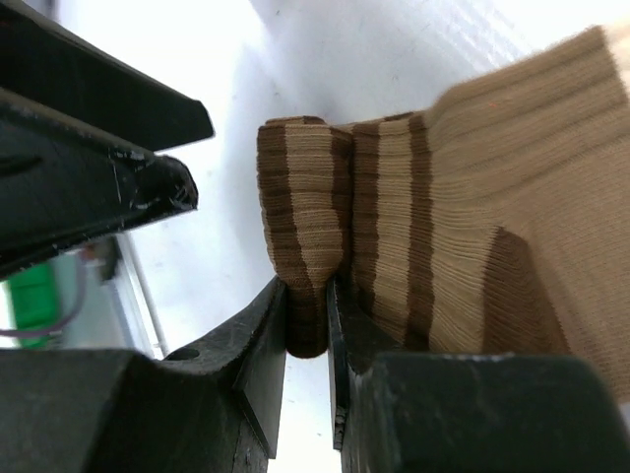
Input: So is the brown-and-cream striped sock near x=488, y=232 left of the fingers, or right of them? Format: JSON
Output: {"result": "right"}
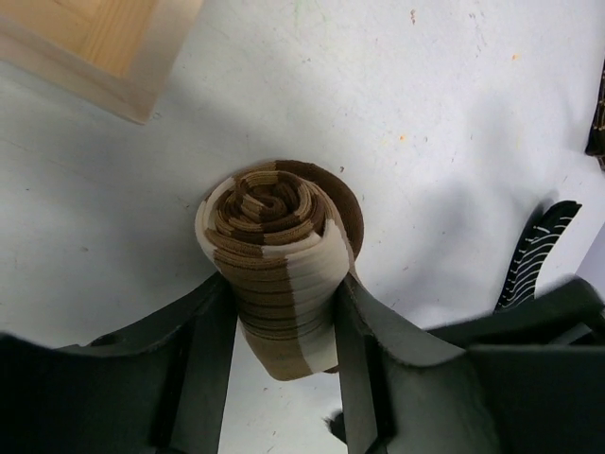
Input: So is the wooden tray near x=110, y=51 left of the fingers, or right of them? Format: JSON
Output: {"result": "left"}
